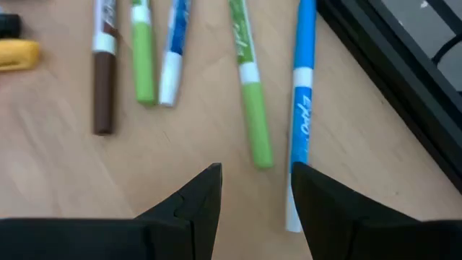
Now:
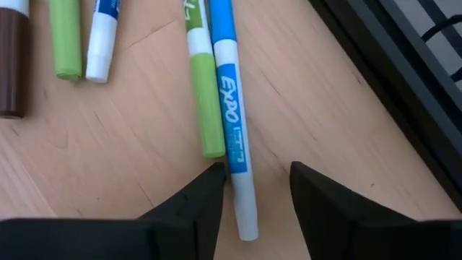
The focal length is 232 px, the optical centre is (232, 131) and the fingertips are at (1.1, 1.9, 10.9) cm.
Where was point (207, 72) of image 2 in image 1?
[256, 98]
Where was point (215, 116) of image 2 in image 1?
[263, 133]
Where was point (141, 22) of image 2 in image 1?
[199, 58]
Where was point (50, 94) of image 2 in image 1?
[129, 116]
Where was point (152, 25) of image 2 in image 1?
[209, 60]
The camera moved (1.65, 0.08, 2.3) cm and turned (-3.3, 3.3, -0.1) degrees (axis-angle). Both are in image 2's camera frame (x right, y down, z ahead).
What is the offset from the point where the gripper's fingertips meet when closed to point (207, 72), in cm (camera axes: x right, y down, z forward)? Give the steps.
Match in image 1: (256, 98)
Lens distortion: small
With the camera's turn undone = (256, 98) rotated by (3.3, -3.3, 0.1) degrees = (243, 84)
Parallax in x = 243 − 207 = 36 px
Pixels from centre = 243 − 232 = 11 px
Depth = (focal length × move right − pixels from centre × move ahead) / parallax = (232 × 1.65 − 11 × 2.3) / 36 = (382.8 − 25.3) / 36 = 357.5 / 36 = 9.9 cm
Right of the camera = (x − centre x) × depth / focal length = (207 − 232) × 9.9 / 232 = -1.1 cm
Down from the camera = (y − centre y) × depth / focal length = (72 − 131) × 9.9 / 232 = -2.5 cm
Offset = (right, down, depth) − fingertips = (-1.1, -2.5, 9.9) − (1.1, 1.9, 10.9) = (-2.2, -4.4, -1.0) cm
Would closing now pinch that exact spot? no
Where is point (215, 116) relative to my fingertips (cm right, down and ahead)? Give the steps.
Match in image 1: (263, 133)
Lens distortion: small
With the camera's turn undone = (263, 133) rotated by (3.3, -3.3, 0.1) degrees = (250, 120)
Parallax in x = 250 − 215 = 35 px
Pixels from centre = 250 − 232 = 18 px
Depth = (focal length × move right − pixels from centre × move ahead) / parallax = (232 × 1.65 − 18 × 2.3) / 35 = (382.8 − 41.4) / 35 = 341.4 / 35 = 9.8 cm
Right of the camera = (x − centre x) × depth / focal length = (215 − 232) × 9.8 / 232 = -0.7 cm
Down from the camera = (y − centre y) × depth / focal length = (116 − 131) × 9.8 / 232 = -0.6 cm
Offset = (right, down, depth) − fingertips = (-0.7, -0.6, 9.8) − (1.1, 1.9, 10.9) = (-1.8, -2.5, -1.1) cm
Would closing now pinch that exact spot? no
